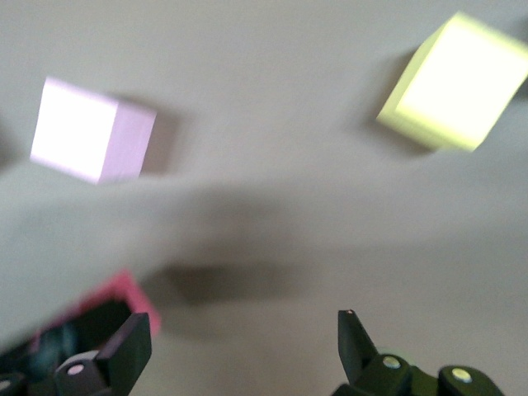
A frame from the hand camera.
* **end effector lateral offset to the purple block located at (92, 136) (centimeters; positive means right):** -10.9
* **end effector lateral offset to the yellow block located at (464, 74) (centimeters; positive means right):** +13.8
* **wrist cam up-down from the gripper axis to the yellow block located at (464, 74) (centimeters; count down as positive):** -13.4
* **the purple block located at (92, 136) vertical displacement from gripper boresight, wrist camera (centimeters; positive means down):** -9.6
